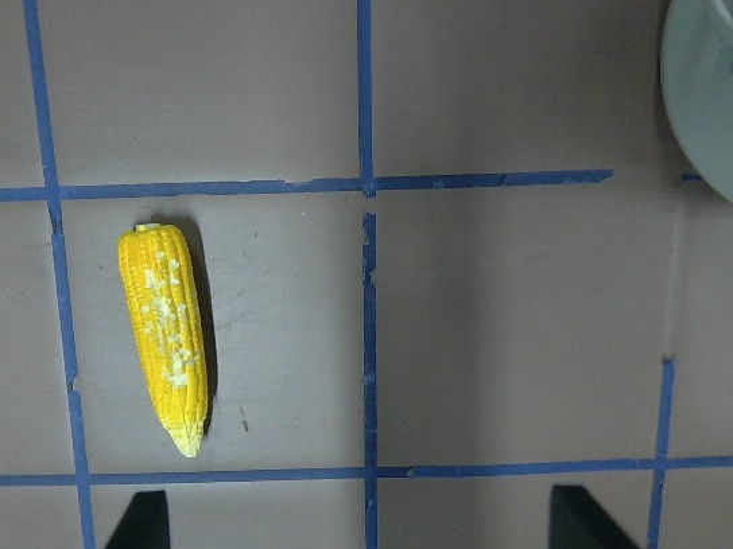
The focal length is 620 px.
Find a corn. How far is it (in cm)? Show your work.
Location: (169, 342)
Edges: (147, 224), (191, 457)
Size in the image = √((191 − 147)² + (457 − 224)²) = 237 px
Physical size ≈ 18.7 cm
Depth = focal length × physical size / size in the image = 620 × 18.7 / 237 = 48.9 cm
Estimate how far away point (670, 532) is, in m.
0.53
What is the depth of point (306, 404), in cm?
50.9
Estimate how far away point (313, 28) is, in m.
0.45
